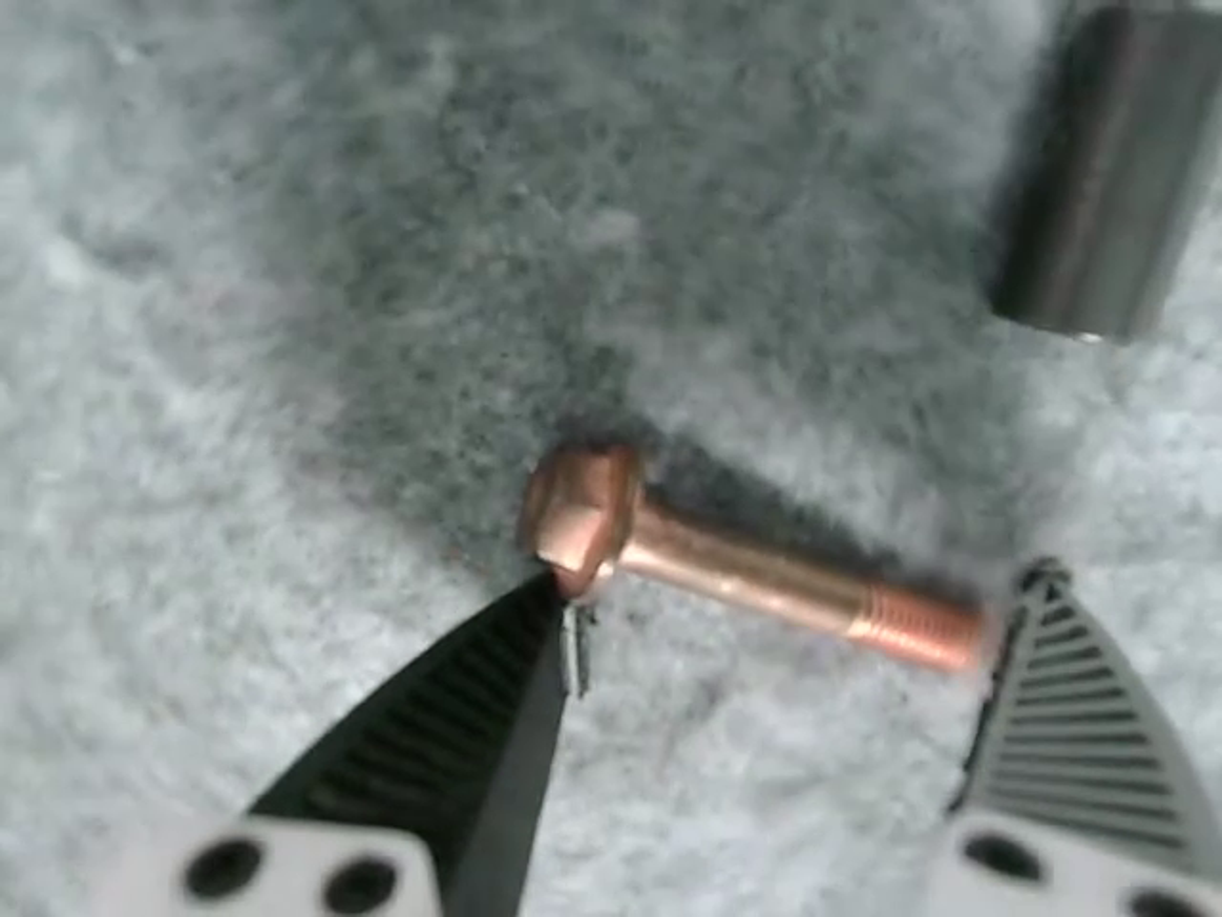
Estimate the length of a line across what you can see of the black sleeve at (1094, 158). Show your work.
Actual span ≈ 2.1 cm
Opposite edges: (1026, 134), (1201, 196)
Apparent span = sqrt((1201 - 1026)^2 + (196 - 134)^2) = 186 px
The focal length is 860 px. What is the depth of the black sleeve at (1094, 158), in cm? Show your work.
Distance = focal length * actual span / apparent span = 860 * 2.1 / 186 = 9.7 cm
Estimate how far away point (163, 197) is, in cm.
9.7
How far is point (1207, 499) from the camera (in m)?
0.12
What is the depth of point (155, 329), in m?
0.10
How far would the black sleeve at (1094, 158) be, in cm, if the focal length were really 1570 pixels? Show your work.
Distance = focal length * actual span / apparent span = 1570 * 2.1 / 186 = 17.7 cm
